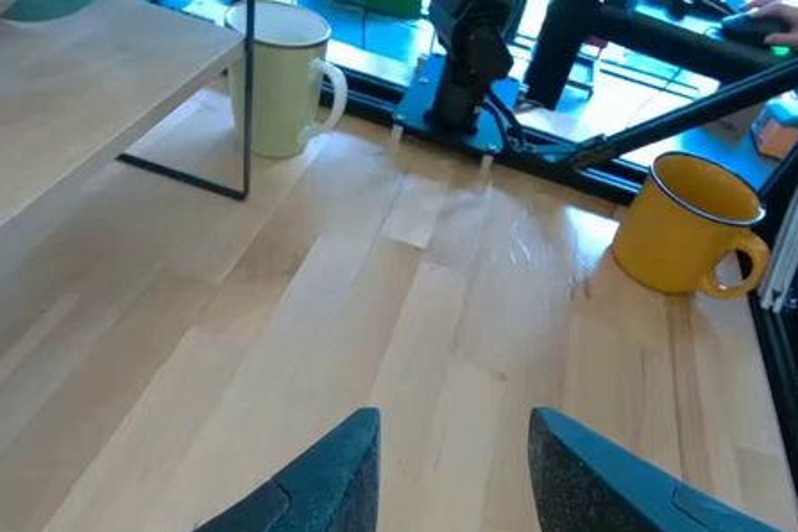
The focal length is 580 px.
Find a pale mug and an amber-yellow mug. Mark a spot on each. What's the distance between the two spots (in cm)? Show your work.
Pale mug: pixel (292, 29), depth ≈ 52.2 cm
Amber-yellow mug: pixel (693, 214), depth ≈ 51.0 cm
Gap across the image ≈ 39.5 cm
Depth gap = 52.2 - 51.0 = 1.2 cm
Total distance = √(gap across the image² + depth gap²) = √(39.5² + 1.2²) = 39.5 cm
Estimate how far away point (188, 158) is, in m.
0.57
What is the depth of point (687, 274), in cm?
55.5
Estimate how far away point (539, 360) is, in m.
0.48
